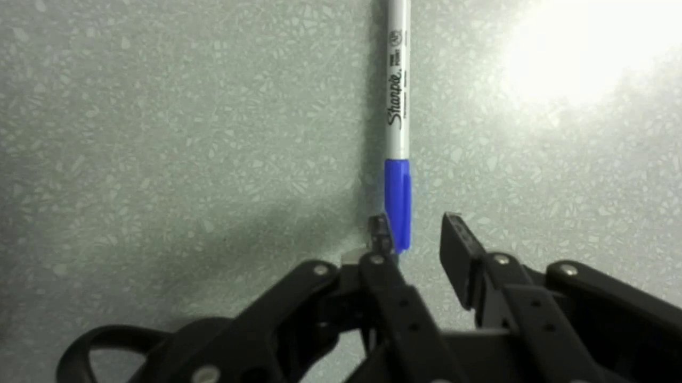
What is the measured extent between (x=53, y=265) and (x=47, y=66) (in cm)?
10.5

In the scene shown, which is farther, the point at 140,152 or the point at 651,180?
the point at 651,180

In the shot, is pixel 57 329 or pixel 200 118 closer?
pixel 200 118

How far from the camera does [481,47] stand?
206 millimetres

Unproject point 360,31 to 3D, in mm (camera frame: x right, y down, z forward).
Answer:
(9, -83, 200)

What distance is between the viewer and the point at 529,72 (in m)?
0.212

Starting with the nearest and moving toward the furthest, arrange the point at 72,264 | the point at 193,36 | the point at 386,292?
the point at 386,292 < the point at 193,36 < the point at 72,264

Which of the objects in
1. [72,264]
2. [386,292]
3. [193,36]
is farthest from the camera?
[72,264]

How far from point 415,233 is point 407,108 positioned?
73mm

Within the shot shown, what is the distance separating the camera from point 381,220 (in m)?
0.160

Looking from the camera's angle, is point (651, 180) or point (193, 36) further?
point (651, 180)

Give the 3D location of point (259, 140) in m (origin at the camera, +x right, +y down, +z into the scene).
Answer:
(-0.044, -0.028, 0.208)

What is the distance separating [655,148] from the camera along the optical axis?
0.229 m

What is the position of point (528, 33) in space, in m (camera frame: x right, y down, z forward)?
(0.098, -0.085, 0.207)

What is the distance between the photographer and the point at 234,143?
0.679 feet

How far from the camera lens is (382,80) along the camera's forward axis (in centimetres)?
20.6

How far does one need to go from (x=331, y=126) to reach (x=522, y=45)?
4.34 inches

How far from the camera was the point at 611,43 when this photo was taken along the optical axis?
0.695ft

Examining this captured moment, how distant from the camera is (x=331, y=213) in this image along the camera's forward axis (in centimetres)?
22.1

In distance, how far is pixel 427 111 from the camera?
0.695 feet

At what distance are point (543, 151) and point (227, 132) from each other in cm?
17.6

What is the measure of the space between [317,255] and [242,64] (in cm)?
11.2

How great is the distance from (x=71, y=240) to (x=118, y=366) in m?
0.081
